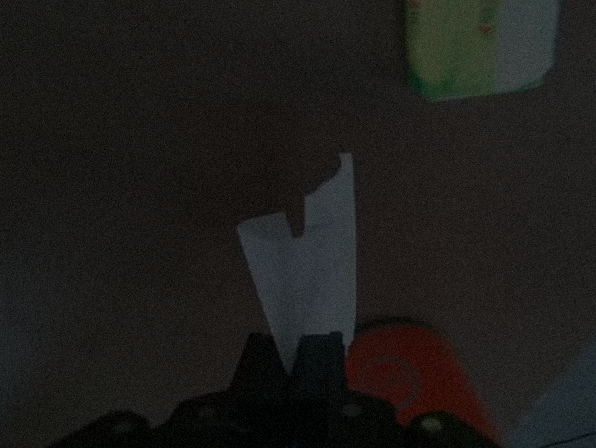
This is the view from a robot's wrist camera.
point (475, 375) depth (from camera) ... 24.5 inches
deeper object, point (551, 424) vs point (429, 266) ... Point (551, 424)
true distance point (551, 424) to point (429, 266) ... 76.8 inches
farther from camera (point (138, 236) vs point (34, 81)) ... Point (138, 236)
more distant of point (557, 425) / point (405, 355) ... Point (557, 425)
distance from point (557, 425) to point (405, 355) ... 78.0 inches
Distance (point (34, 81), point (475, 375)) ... 23.4 inches
